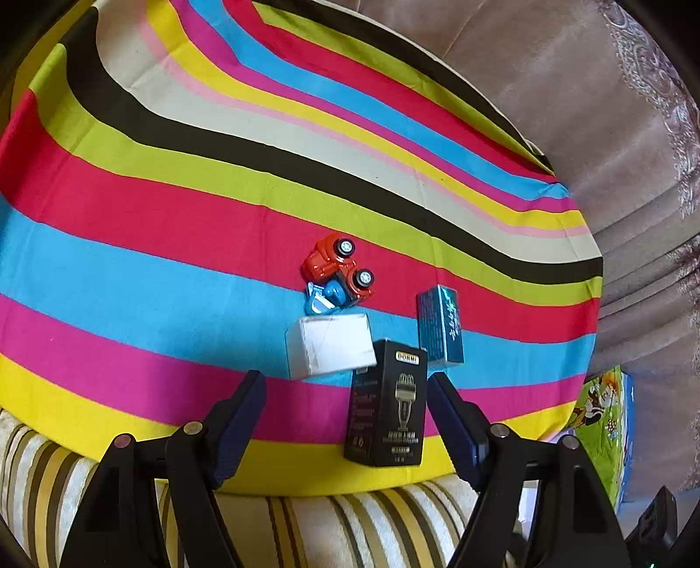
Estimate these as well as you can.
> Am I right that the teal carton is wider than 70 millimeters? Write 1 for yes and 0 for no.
0
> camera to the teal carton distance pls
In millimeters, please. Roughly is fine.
213
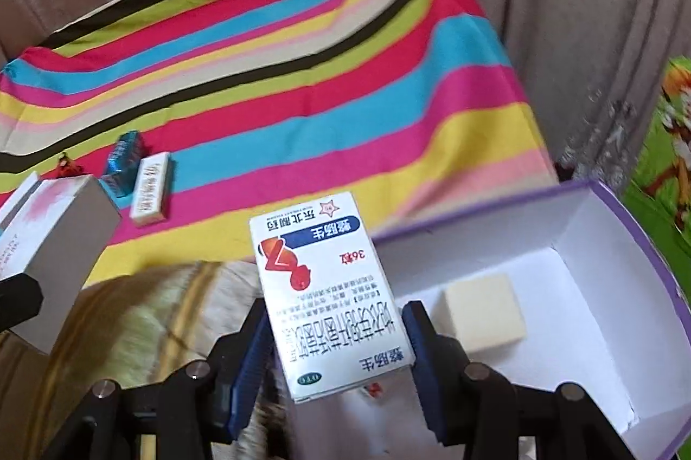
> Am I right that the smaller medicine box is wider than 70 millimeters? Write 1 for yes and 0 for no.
0
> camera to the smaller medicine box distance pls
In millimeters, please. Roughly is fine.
106
